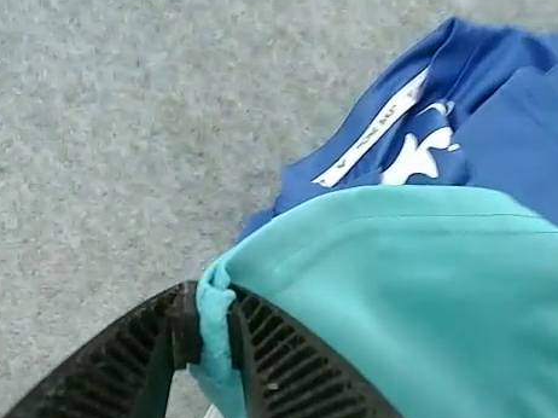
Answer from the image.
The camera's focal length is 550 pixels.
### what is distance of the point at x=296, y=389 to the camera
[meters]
0.096 meters

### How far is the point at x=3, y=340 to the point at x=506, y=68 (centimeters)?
28.5 centimeters

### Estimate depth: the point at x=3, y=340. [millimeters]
284 millimeters

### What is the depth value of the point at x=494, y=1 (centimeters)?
29.6 centimeters

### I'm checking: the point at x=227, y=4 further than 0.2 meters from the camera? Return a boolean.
true

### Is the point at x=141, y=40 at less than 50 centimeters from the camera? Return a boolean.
true

